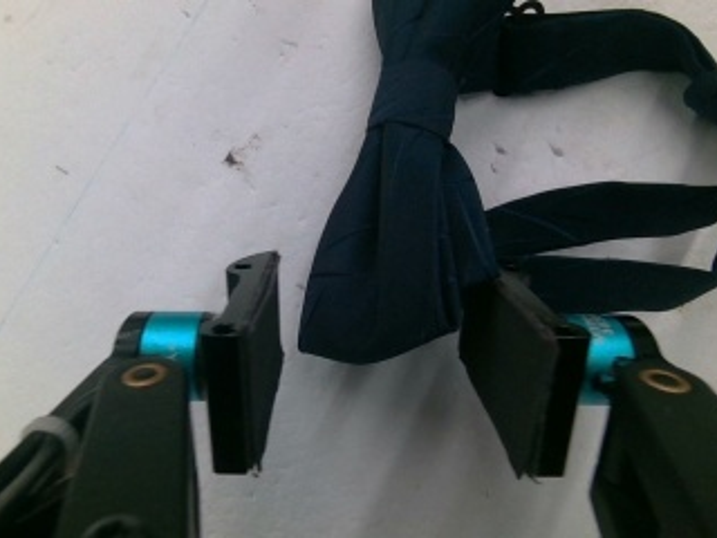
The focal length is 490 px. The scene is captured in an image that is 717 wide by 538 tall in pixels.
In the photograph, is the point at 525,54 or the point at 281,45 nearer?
the point at 525,54

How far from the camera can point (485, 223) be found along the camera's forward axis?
0.088m

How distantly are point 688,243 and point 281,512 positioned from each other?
0.386ft

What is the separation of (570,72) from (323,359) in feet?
0.325

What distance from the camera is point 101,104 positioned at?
152 mm

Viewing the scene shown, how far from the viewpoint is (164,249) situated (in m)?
0.137

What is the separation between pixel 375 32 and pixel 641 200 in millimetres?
91

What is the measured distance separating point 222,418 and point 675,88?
136mm

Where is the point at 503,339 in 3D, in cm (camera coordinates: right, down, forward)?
(2.4, 1.2, 8.2)

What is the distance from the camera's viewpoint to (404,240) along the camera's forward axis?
96mm

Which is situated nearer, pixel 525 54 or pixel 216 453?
pixel 216 453

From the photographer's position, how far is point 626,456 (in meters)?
0.068

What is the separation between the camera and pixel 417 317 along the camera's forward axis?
92 millimetres

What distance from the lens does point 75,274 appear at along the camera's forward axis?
0.138 m

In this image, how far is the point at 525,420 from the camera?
0.250 feet

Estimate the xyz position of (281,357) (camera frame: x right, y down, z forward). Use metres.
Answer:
(-0.019, 0.021, 0.117)

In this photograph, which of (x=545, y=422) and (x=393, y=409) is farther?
(x=393, y=409)
